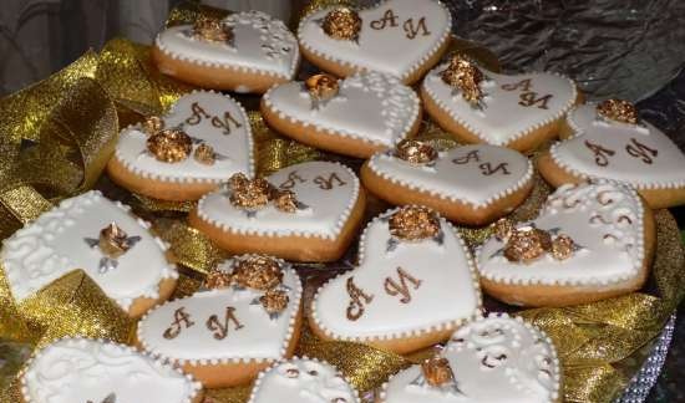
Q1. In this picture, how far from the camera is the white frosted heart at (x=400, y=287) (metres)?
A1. 0.750 m, roughly.

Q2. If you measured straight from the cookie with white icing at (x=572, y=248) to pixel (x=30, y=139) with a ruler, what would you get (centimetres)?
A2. I'd say 25.5 cm.

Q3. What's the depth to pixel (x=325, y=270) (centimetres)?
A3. The camera is 78.9 cm from pixel (x=325, y=270).

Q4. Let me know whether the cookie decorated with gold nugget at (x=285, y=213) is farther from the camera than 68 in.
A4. No

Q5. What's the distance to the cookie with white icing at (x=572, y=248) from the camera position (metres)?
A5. Estimated at 0.762 m.

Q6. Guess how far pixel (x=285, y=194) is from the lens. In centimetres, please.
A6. 78.4 cm from the camera.

